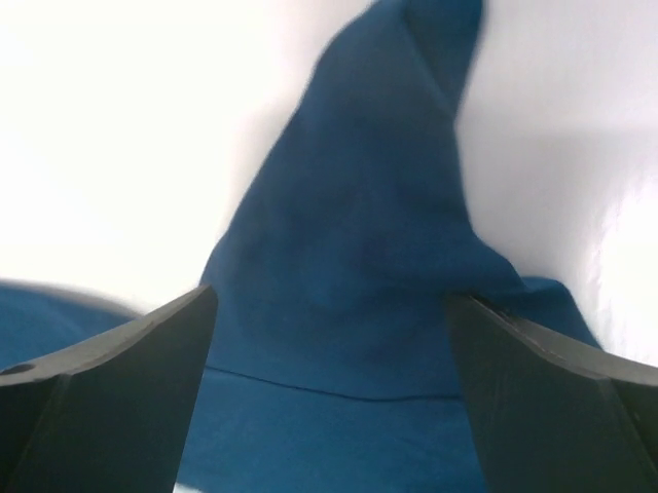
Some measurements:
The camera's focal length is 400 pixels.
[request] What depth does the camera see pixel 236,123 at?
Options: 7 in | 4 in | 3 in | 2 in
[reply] 7 in
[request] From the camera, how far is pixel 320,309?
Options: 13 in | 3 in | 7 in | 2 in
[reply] 7 in
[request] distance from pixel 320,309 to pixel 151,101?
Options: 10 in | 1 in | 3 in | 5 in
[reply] 5 in
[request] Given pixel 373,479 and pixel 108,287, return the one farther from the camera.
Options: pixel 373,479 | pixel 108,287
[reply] pixel 108,287
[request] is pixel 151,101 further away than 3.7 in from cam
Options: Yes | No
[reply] Yes
